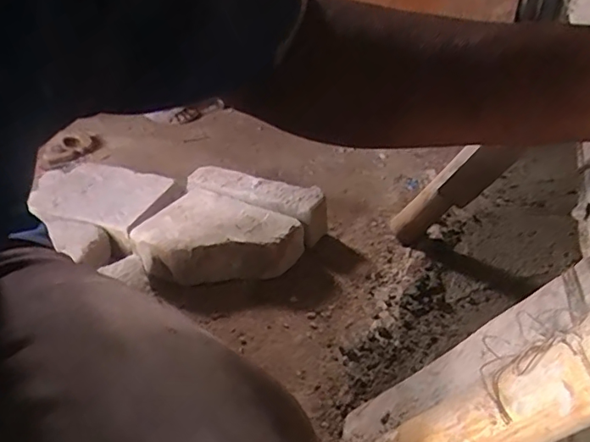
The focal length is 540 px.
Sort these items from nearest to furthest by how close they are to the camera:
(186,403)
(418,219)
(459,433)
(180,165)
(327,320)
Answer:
(186,403) → (459,433) → (327,320) → (418,219) → (180,165)

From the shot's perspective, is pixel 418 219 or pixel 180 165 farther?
pixel 180 165

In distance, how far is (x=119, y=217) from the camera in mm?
949

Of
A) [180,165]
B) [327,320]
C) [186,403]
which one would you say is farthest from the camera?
[180,165]

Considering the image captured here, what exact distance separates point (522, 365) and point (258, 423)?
0.142 metres

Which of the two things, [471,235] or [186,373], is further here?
[471,235]

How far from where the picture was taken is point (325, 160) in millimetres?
1355

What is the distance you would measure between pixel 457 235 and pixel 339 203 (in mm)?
263

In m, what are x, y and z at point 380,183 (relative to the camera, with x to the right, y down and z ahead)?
(0.195, -0.086, 1.226)

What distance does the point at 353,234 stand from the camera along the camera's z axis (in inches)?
40.83

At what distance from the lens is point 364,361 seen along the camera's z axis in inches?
29.21

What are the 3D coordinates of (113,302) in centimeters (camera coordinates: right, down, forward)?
(-10.3, 4.6, 30.2)

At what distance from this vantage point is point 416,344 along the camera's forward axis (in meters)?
0.759

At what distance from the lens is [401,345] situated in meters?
0.757

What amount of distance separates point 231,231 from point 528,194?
1.841 ft

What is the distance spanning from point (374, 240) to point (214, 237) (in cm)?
30.0

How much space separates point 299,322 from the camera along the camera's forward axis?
83.1 centimetres

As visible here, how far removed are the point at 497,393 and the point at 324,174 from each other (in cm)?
103.0

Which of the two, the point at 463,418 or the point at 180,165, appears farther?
the point at 180,165

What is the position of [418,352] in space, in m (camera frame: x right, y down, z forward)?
(0.171, 0.182, 0.740)

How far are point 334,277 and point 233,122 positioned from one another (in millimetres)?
778

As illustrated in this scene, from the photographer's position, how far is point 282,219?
92.5cm

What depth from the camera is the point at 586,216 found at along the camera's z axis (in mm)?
248
